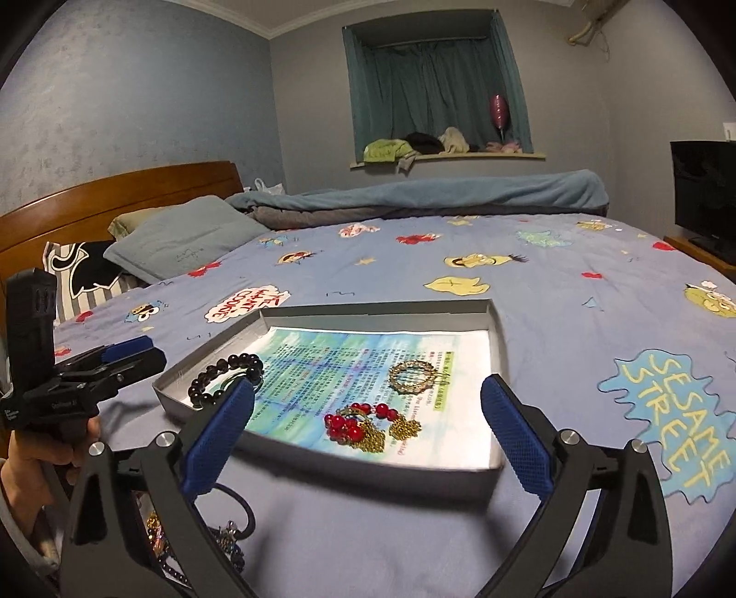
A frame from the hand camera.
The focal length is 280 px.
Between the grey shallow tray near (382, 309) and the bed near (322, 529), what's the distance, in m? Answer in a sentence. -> The distance separating the grey shallow tray near (382, 309) and the bed near (322, 529) is roughly 0.226 meters.
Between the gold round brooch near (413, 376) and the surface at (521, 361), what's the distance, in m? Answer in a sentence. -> The distance separating the gold round brooch near (413, 376) and the surface at (521, 361) is roughly 0.096 meters.
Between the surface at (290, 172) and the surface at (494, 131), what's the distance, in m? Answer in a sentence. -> The distance separating the surface at (290, 172) and the surface at (494, 131) is roughly 2.047 meters.
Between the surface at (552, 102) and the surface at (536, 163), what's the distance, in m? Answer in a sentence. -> The distance separating the surface at (552, 102) and the surface at (536, 163) is roughly 0.589 meters.
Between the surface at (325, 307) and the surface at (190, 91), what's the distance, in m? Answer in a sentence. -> The distance separating the surface at (325, 307) and the surface at (190, 91) is roughly 2.024 meters.
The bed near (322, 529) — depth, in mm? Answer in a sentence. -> The bed near (322, 529) lies at roughly 113 millimeters from the camera.
